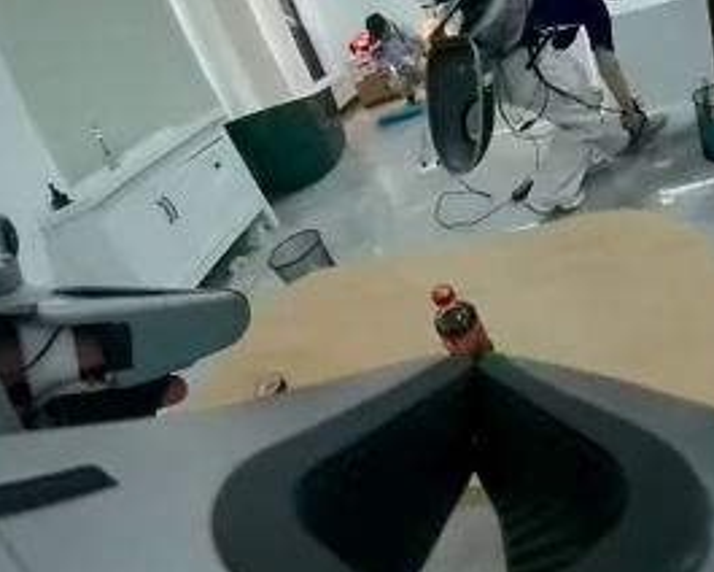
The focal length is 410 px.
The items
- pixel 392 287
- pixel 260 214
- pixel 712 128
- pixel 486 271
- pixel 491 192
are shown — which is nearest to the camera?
pixel 486 271

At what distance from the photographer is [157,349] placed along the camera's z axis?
184 millimetres

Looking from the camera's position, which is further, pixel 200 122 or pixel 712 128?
pixel 200 122

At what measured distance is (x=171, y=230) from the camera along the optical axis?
2.001 meters

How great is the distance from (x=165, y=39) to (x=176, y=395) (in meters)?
3.306

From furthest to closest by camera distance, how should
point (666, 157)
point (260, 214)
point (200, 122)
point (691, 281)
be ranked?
point (260, 214)
point (200, 122)
point (666, 157)
point (691, 281)

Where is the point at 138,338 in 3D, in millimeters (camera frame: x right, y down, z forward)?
(-91, 25, 177)

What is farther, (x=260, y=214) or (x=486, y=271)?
(x=260, y=214)

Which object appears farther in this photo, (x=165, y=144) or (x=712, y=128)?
(x=165, y=144)

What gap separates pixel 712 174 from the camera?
111.5 cm

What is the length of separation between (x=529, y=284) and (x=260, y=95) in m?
3.585

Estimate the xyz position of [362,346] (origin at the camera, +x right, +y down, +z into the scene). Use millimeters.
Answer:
(8, 111, 788)

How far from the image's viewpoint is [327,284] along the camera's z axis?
39.18 inches

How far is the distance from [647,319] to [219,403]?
2.578ft

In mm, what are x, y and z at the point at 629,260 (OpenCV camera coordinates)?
(445, -20, 587)

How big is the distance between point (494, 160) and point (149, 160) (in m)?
1.710

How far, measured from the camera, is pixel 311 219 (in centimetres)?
251.2

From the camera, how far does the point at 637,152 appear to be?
4.747 feet

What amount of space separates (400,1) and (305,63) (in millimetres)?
1520

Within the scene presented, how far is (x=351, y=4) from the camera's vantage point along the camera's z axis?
4.568m

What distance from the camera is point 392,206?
215.2cm

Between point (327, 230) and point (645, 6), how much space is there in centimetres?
203.9

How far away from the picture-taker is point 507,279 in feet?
2.338
